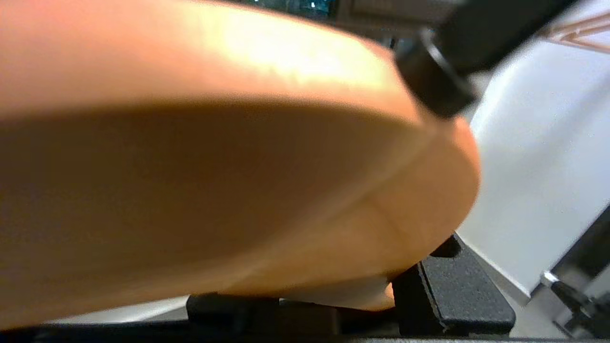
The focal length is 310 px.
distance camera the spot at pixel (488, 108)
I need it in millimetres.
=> 1463
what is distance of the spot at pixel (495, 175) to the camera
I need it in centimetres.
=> 151.7
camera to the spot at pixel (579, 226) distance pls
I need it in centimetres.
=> 127.2
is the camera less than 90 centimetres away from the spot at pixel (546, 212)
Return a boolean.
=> false
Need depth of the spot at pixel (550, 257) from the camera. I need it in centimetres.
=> 139.8
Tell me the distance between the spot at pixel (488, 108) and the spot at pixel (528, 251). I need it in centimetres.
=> 70.0
